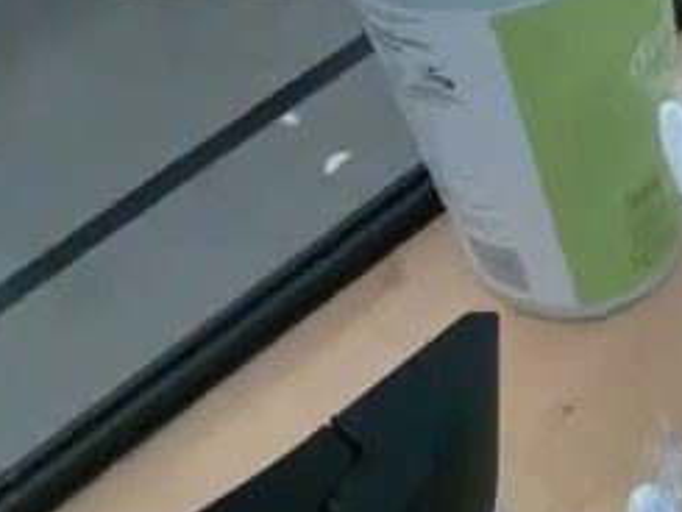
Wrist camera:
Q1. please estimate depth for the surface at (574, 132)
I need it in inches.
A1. It's about 11.5 in away.

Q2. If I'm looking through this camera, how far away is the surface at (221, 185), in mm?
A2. Looks like 1825 mm.

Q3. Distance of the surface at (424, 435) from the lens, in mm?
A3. Somewhere near 75 mm.

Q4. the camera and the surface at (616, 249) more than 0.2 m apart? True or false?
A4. true

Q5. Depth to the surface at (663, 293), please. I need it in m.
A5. I'd say 0.381 m.

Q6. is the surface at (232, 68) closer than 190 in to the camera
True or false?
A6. true

